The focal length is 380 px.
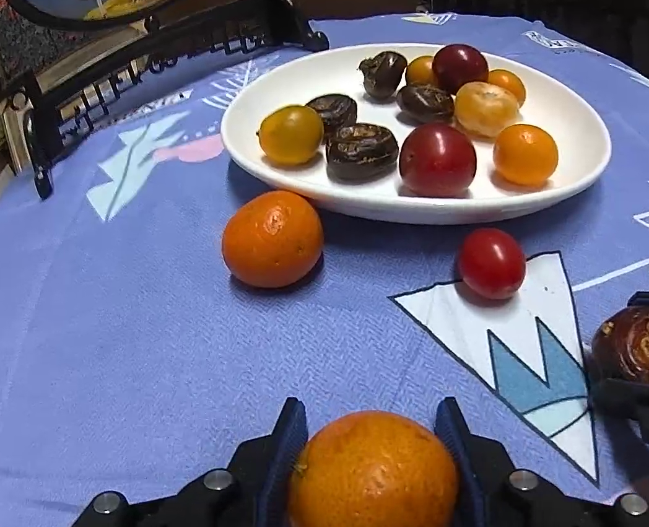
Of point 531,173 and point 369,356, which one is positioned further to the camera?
point 531,173

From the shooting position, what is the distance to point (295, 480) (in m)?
0.082

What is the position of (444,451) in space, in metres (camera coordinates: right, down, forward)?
(0.030, 0.047, 0.085)

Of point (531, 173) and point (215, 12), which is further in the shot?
point (215, 12)

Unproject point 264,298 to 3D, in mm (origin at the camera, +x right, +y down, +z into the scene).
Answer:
(-27, 15, 171)

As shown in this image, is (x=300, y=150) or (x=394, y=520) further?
(x=300, y=150)

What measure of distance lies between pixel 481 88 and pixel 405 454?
0.224 metres

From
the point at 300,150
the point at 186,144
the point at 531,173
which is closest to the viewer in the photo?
the point at 531,173

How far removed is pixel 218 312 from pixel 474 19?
66.4 centimetres

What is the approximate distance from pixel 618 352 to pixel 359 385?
0.321 ft

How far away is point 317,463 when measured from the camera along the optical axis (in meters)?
0.079

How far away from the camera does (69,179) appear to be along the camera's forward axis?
327 mm

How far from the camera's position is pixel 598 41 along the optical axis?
3.857 feet

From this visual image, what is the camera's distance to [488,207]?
0.144 meters

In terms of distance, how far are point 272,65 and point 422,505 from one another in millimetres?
482

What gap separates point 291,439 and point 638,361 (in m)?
0.119

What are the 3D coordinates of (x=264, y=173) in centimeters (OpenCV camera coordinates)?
(-2.8, -4.2, 17.4)

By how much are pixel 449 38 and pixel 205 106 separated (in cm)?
33.2

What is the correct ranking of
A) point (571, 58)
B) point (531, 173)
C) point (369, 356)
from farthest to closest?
point (571, 58), point (531, 173), point (369, 356)

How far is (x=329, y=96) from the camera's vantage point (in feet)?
0.797

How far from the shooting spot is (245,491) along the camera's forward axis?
72 millimetres

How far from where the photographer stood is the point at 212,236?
0.208 meters

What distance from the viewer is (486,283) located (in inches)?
5.53
